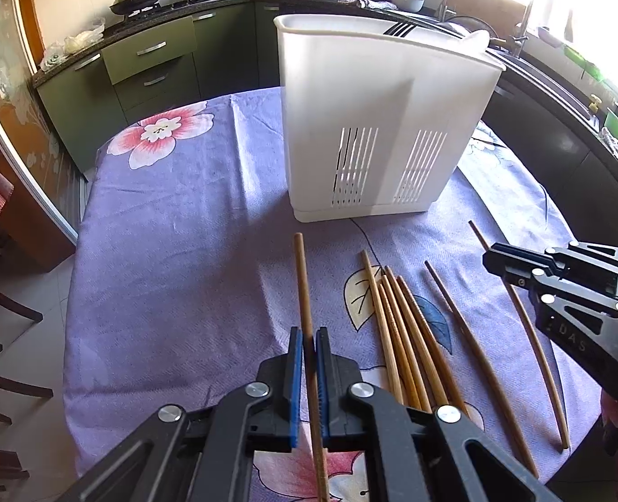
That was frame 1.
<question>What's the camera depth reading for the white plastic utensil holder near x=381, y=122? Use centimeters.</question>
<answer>approximately 15.4 cm</answer>
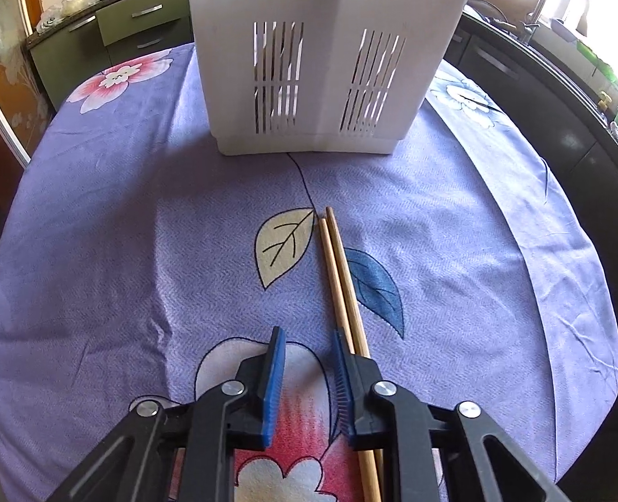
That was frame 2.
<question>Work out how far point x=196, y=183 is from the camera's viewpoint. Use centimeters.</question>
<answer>approximately 16.7 cm</answer>
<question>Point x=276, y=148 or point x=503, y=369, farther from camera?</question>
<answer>point x=276, y=148</answer>
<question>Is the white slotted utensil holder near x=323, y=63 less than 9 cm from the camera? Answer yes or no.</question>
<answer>no</answer>
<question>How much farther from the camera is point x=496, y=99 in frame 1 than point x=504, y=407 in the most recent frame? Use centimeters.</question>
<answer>42.6 cm</answer>
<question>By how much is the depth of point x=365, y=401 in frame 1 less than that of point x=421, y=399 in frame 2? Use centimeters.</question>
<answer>4.8 cm</answer>
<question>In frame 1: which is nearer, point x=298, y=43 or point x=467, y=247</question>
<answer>point x=298, y=43</answer>
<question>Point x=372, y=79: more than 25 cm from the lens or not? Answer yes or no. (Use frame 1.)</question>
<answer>no</answer>
